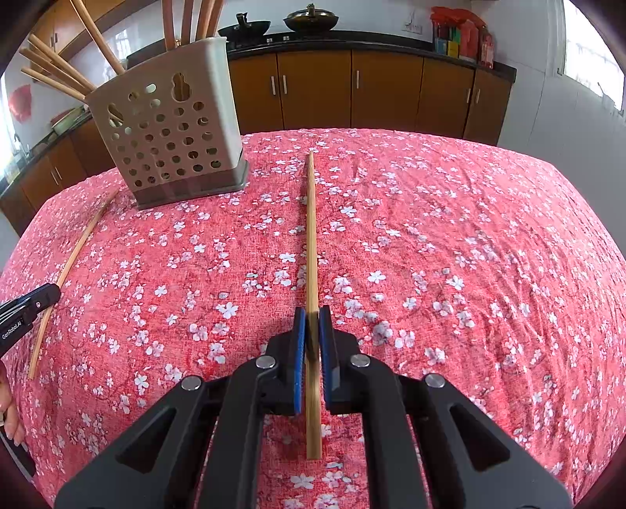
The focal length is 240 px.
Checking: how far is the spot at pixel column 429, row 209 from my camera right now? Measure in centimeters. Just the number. 18.6
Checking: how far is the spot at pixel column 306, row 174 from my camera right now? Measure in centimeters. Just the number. 22.3
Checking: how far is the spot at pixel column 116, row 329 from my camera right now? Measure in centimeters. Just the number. 12.1
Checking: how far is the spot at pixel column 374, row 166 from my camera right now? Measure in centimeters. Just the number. 23.1
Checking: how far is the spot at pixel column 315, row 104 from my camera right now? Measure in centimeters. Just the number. 110.6
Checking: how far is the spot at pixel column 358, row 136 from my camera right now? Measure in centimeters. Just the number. 28.3
